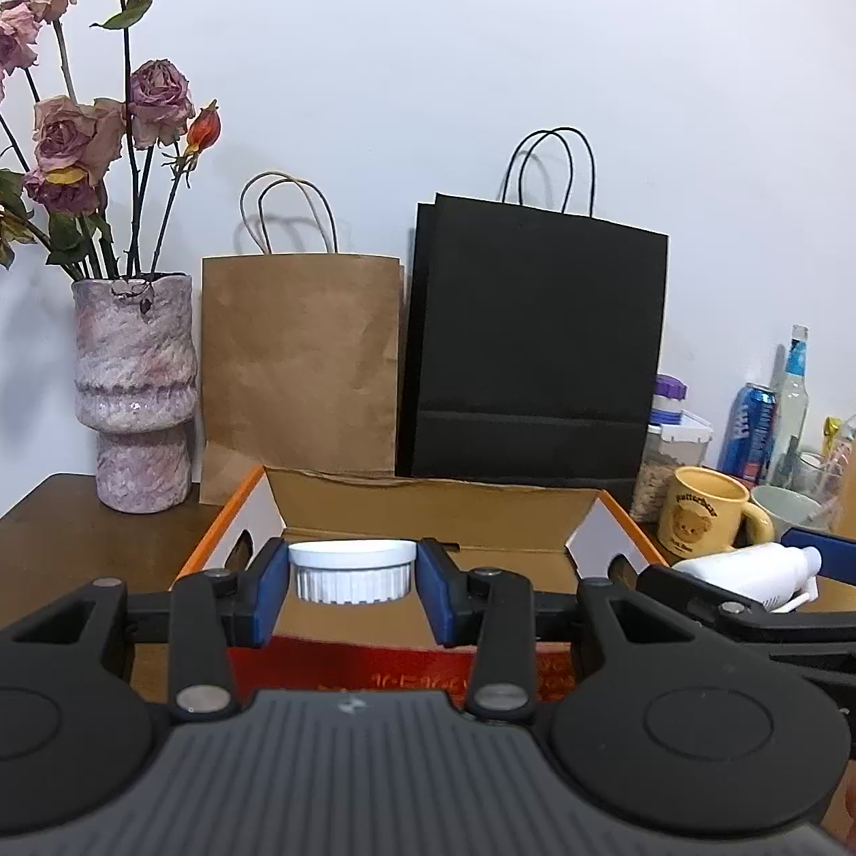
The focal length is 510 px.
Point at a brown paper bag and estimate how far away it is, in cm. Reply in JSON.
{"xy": [297, 331], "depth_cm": 49.8}
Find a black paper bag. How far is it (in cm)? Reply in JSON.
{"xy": [536, 313], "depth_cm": 44.9}
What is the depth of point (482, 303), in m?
0.45
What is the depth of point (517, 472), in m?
0.49
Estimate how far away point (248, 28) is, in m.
0.45
